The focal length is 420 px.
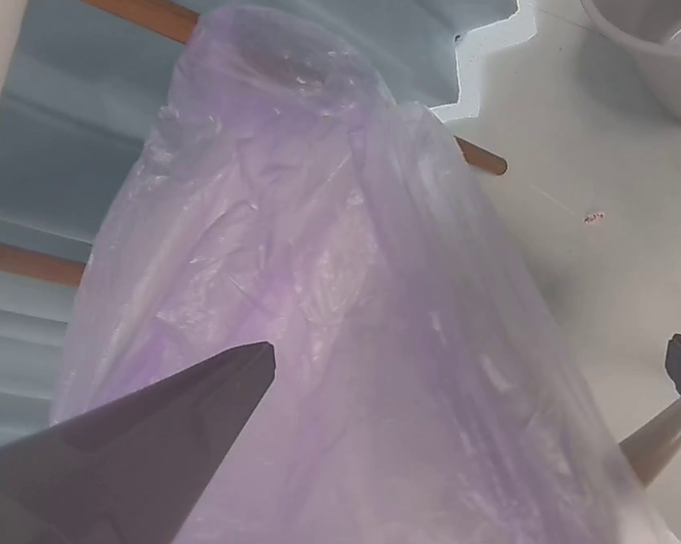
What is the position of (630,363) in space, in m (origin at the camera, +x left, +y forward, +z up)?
(-0.350, 0.461, -0.138)

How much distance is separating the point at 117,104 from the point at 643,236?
0.695 m

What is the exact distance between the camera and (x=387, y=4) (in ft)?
1.882

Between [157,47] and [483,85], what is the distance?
537 millimetres

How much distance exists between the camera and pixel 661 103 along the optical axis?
1.307ft

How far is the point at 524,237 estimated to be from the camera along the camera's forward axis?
59.7cm

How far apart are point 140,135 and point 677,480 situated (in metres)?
0.828

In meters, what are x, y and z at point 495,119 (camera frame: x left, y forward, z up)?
(-0.258, 0.648, 0.253)

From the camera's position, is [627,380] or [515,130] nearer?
[627,380]

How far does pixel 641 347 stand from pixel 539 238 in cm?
21.3

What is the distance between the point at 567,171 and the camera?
541mm

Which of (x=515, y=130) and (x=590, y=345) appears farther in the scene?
(x=515, y=130)

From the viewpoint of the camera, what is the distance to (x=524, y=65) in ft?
1.987

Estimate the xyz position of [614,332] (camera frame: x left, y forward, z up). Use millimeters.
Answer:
(-341, 481, -97)

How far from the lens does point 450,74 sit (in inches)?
26.66

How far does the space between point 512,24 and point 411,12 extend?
199 millimetres

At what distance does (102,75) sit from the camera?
46.9cm

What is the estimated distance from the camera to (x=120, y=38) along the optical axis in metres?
0.477

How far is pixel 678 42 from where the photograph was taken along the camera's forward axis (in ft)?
1.287

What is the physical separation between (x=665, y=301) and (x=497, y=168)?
31.8cm
